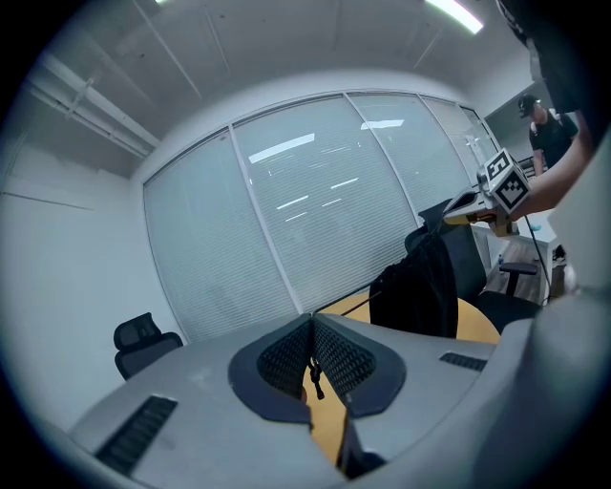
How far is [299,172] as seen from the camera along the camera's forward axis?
3.124ft

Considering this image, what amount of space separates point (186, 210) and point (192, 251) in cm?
33.1

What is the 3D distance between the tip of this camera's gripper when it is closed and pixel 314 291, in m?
0.875

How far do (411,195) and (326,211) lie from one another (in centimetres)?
70.7

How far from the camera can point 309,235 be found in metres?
0.946

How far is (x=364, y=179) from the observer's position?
95.9 centimetres

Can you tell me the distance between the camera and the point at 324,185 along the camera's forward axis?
3.128ft

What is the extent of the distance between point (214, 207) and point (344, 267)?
1.024m

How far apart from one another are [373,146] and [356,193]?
462mm

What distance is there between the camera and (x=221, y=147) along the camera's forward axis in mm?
945

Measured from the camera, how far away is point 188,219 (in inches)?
36.51

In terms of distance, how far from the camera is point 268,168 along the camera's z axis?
0.949 metres

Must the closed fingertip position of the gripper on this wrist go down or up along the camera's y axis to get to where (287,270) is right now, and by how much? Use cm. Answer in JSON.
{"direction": "down", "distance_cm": 12.9}

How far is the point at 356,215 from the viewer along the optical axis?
3.130 ft

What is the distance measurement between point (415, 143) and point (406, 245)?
1072 millimetres

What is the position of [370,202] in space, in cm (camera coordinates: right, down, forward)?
(45.5, -28.9, 95.7)

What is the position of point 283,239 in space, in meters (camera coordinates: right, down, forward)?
(-0.158, -0.028, 0.943)

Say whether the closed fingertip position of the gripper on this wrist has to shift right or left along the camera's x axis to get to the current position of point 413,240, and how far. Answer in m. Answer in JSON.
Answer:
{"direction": "right", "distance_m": 0.563}

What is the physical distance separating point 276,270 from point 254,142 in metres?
0.988

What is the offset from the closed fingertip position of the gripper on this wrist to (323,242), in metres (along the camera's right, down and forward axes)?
(0.099, -0.062, 0.837)

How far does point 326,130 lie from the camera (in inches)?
37.86

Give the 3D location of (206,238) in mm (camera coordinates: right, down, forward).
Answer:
(-733, -37, 930)
